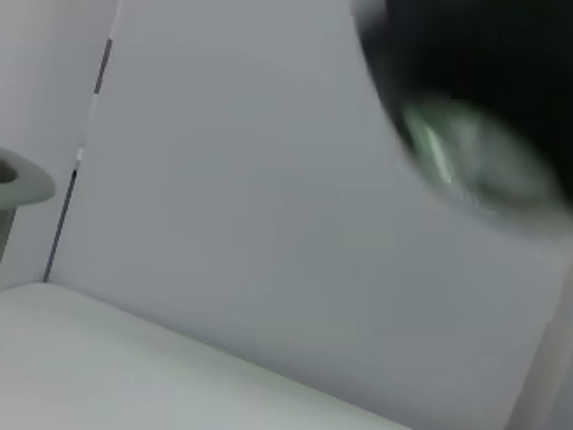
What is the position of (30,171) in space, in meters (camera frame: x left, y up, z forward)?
(0.064, 0.011, 0.266)

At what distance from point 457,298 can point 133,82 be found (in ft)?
0.977

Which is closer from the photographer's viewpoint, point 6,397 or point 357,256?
point 6,397

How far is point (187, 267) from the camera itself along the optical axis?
83.4 centimetres

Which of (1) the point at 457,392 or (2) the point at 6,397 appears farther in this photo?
(1) the point at 457,392

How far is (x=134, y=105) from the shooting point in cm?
83.0

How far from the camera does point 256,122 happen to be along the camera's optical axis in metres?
0.815

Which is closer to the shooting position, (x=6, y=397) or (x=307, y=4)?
(x=6, y=397)

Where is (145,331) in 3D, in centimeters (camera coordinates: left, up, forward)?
(10.8, -8.9, 80.5)

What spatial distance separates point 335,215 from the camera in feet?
2.662

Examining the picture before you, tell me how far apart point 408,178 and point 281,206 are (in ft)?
0.320

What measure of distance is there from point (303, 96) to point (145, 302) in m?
0.205

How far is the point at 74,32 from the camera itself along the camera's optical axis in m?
0.774

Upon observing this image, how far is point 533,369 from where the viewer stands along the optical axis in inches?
31.56

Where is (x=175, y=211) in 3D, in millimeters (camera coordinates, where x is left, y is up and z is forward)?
(87, 3, 832)

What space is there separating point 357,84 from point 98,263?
0.248m

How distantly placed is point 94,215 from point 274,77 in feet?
0.588

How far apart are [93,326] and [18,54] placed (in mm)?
205

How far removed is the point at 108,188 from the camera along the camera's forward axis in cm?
83.9

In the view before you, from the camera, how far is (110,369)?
700 millimetres

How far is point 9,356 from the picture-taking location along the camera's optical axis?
0.666m
